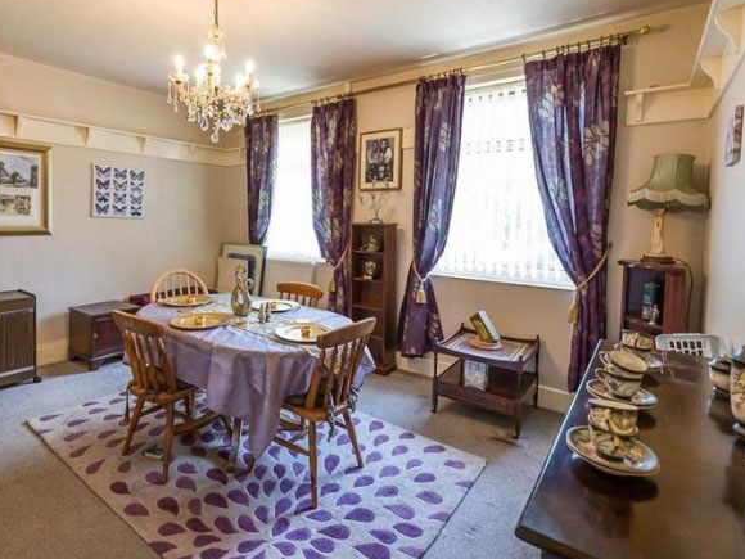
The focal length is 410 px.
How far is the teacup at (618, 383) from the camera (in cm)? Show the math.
Edges: (597, 377), (640, 388)
True span ≈ 14.0 cm
Apparent span = √((640 - 597)² + (388 - 377)²) = 44 px
Distance from the camera = focal length × true span / apparent span = 410 × 14.0 / 44 = 130.5 cm
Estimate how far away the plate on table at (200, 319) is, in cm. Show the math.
Edges: (169, 323), (232, 318)
True span ≈ 36.1 cm
Apparent span = √((232 - 169)² + (323 - 318)²) = 63 px
Distance from the camera = focal length × true span / apparent span = 410 × 36.1 / 63 = 234.9 cm
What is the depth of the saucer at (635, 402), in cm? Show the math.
Edges: (585, 384), (658, 402)
True span ≈ 22.8 cm
Apparent span = √((658 - 585)² + (402 - 384)²) = 75 px
Distance from the camera = focal length × true span / apparent span = 410 × 22.8 / 75 = 124.6 cm
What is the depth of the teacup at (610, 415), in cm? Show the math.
Edges: (589, 412), (638, 422)
True span ≈ 11.8 cm
Apparent span = √((638 - 589)² + (422 - 412)²) = 50 px
Distance from the camera = focal length × true span / apparent span = 410 × 11.8 / 50 = 96.8 cm
